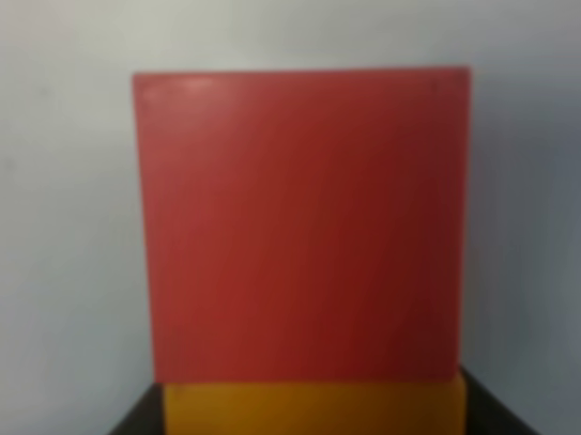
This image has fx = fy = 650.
Does the surface at x=422, y=299 fall at a range of less than 5cm from the camera?

Nope

Determine the additional camera distance of the surface at x=502, y=115 over the surface at x=198, y=181. [centimeters] Just the number.

4.0

What depth would a depth sensor at the camera report for the surface at x=342, y=153? [centimeters] Just the number.

8.3

Depth estimate for the surface at x=373, y=376, please. [centimeters] Just the number.

8.9

Quick one: depth of the surface at x=57, y=257? [centimeters] Just the number.

12.8

Looking at this photo, what's the depth of the surface at x=133, y=36? [centimeters] Just the number.

12.0

